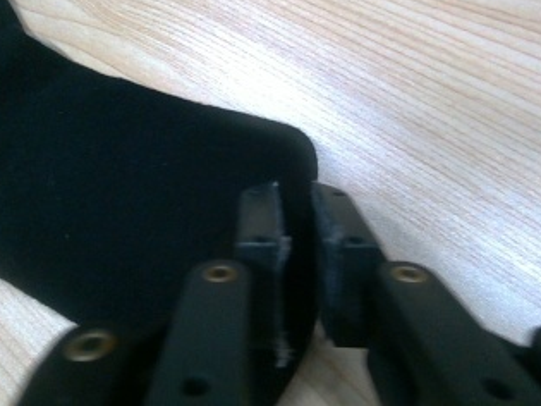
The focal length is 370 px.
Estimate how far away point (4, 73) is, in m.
0.146
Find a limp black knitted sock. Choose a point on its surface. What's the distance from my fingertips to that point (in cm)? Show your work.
Where the fingertips would meet: pixel (284, 221), depth ≈ 11.2 cm
Limp black knitted sock: pixel (72, 174), depth ≈ 11.7 cm
Ahead = object depth − fingertip depth = 11.7 − 11.2 = 0.5 cm
Right of the fingertips ≈ -6.6 cm
Down from the fingertips ≈ -1.4 cm
Straight-line distance = √(ahead² + right² + down²) = √(0.5² + (-6.6)² + (-1.4)²) = 6.8 cm
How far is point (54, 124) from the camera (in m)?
0.129
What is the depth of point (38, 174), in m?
0.119
